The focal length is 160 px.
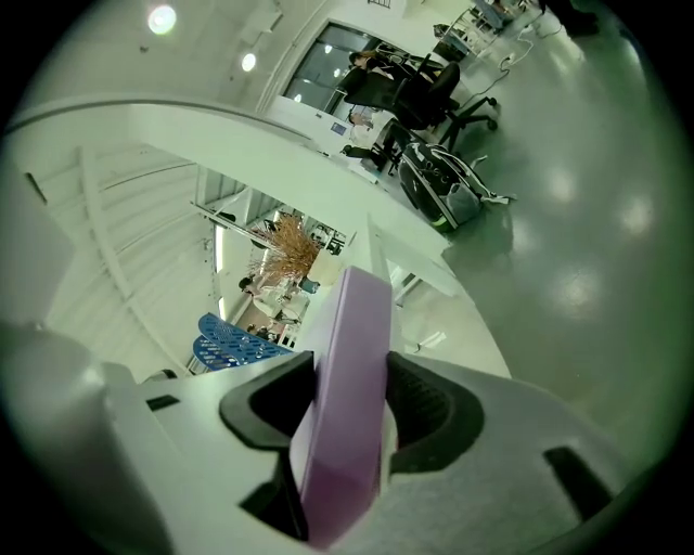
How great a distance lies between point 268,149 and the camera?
55.7cm

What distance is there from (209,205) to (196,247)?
2.067m

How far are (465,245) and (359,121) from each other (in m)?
2.858

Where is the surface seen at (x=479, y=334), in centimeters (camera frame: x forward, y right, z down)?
(67.7, 67.1, 31.8)

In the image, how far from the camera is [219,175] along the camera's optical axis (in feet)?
3.290

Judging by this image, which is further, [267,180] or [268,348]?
[267,180]

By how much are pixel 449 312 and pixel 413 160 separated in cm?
87.1

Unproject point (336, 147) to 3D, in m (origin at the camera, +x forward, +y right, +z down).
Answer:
(4.479, -0.391, -3.985)

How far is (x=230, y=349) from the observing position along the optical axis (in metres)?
0.323

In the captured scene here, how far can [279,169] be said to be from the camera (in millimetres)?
612

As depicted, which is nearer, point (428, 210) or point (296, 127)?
point (428, 210)

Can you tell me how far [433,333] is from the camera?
0.956 metres

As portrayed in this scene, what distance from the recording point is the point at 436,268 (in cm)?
74.7

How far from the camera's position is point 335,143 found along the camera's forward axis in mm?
4415

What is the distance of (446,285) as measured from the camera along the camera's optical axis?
32.07 inches

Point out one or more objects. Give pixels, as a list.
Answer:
- folder (348, 379)

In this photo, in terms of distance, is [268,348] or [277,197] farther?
[277,197]

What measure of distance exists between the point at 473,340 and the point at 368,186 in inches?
35.92
